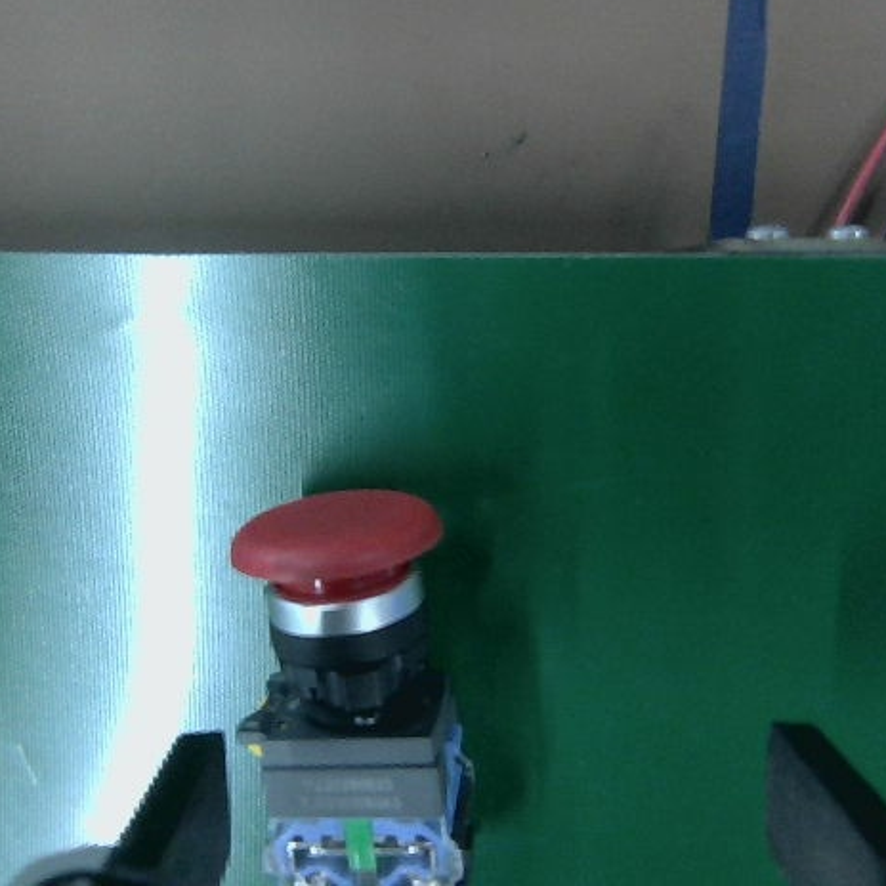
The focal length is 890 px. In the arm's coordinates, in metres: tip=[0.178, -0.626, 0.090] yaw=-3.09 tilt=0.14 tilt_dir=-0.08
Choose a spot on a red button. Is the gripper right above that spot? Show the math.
Red button: at (335, 547)
Spot straight below the gripper: (499, 698)
Gap right in the picture ≈ -0.026 m
Gap up in the picture ≈ 0.038 m
Picture right, in the arm's axes = (cos(yaw), sin(yaw)) = (cos(-3.09), sin(-3.09)) = (-0.999, -0.052)
Picture up, in the arm's axes = (-sin(yaw), cos(yaw)) = (0.052, -0.999)
Move = gap right × picture right + gap up × picture up = -0.026 × (-0.999, -0.052) + 0.038 × (0.052, -0.999) = (0.028, -0.037) m
Goal = tip + move = (0.178, -0.626) + (0.028, -0.037) = (0.206, -0.663) m
Distance to move = √(0.028² + (-0.037)²) = 0.046 m
Lined up (within 0.02 m)? 0.046 ≥ 0.02, so no
